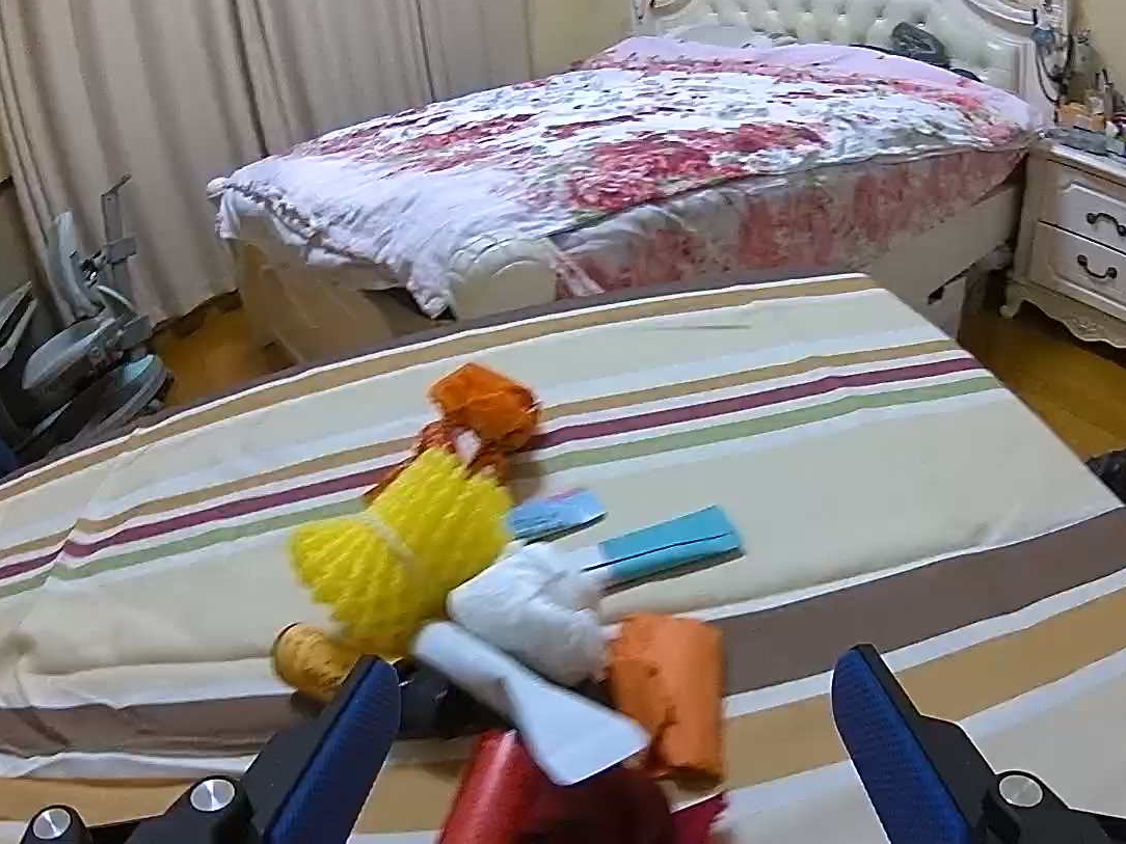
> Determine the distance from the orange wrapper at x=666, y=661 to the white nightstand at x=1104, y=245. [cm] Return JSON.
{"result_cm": 179.8}
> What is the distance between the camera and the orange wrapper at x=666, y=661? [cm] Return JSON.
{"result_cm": 18.4}
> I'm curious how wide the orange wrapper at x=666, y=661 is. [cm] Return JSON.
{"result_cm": 3.3}
